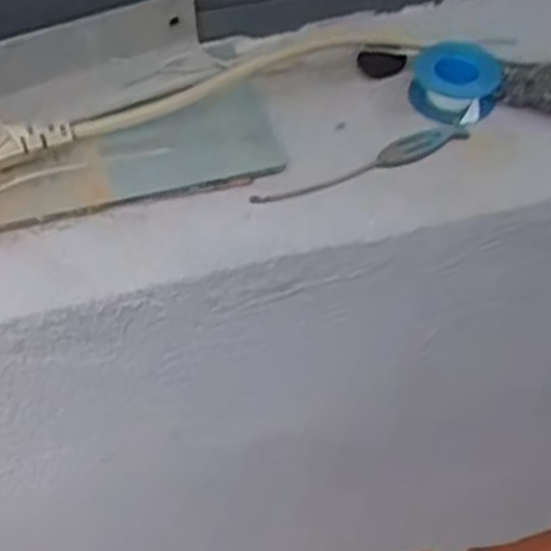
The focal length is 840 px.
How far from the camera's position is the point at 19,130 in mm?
480

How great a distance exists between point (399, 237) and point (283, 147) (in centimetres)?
10.8

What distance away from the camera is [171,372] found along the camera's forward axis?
0.495 meters

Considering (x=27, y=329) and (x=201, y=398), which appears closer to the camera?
(x=27, y=329)

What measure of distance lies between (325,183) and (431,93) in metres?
0.088

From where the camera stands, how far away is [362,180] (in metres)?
0.479

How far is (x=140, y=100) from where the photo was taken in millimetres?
508

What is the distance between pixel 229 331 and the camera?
0.483m

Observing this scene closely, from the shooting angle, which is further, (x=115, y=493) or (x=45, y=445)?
(x=115, y=493)

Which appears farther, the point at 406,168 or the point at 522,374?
the point at 522,374

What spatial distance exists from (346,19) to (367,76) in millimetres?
51

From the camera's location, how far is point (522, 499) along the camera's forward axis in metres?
0.639

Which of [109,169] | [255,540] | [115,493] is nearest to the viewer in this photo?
[109,169]

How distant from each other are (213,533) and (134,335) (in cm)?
22.6

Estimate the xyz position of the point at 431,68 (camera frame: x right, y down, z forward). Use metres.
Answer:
(0.093, -0.123, 0.509)

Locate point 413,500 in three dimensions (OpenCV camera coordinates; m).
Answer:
(0.106, 0.172, 0.634)

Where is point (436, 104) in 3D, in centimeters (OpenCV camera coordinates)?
(9.6, -10.1, 50.6)

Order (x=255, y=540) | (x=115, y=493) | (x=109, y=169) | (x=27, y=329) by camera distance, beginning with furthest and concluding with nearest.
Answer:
(x=255, y=540) → (x=115, y=493) → (x=109, y=169) → (x=27, y=329)

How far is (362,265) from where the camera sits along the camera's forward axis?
0.472 m

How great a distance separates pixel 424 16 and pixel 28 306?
329 millimetres

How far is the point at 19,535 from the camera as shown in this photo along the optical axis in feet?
1.818

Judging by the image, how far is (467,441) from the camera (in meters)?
0.601

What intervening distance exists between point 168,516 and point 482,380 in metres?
0.240
